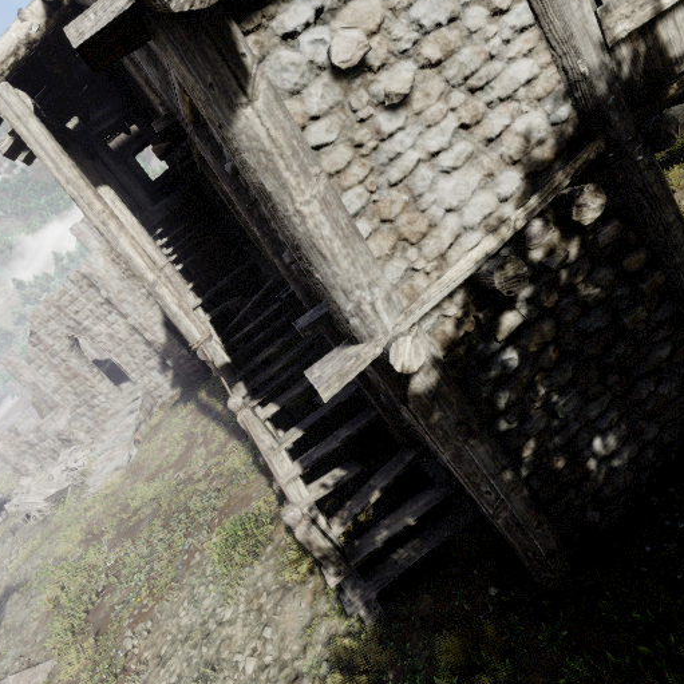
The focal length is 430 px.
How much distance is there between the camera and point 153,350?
816 inches

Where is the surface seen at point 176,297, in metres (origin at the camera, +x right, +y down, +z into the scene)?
(-3.09, -0.82, 7.83)

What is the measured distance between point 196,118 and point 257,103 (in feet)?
7.76

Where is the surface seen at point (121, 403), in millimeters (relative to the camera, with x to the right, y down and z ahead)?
(-11417, 3183, 21599)

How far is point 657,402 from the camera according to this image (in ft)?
14.7

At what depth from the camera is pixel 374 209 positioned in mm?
3412

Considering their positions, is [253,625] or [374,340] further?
[253,625]

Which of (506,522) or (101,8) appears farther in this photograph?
(506,522)

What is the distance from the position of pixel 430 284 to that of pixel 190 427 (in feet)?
55.1

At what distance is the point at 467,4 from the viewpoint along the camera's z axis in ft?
11.0

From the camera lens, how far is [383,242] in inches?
137

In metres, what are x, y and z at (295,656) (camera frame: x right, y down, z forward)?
(-0.69, 4.59, 6.19)

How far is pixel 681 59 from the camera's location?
4.07m

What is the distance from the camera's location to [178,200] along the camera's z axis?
1157cm

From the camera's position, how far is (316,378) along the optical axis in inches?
142

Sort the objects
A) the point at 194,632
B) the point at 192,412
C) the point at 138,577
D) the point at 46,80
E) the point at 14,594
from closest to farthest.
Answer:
the point at 194,632, the point at 46,80, the point at 138,577, the point at 14,594, the point at 192,412

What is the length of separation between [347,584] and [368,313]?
184 inches

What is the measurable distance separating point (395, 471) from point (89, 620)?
30.2 feet

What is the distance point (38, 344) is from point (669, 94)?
25.2 meters

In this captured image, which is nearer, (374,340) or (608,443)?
(374,340)

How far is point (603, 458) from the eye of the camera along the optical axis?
14.6 feet

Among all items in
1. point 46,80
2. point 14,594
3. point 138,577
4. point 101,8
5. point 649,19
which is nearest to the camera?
point 101,8

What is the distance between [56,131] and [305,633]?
9.75 m
